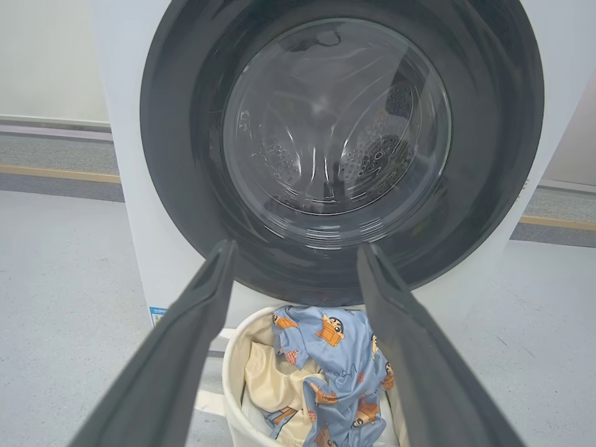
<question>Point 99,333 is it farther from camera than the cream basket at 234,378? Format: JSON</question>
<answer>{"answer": true}</answer>
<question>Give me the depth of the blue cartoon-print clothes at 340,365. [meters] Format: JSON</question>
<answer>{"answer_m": 0.436}</answer>
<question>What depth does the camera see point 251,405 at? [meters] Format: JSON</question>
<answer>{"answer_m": 0.473}</answer>
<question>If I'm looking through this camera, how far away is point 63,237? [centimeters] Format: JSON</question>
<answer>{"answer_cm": 102.5}</answer>
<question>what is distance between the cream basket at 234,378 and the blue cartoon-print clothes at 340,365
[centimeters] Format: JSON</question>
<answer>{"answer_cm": 15.5}</answer>
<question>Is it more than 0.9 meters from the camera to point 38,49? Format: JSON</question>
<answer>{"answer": true}</answer>
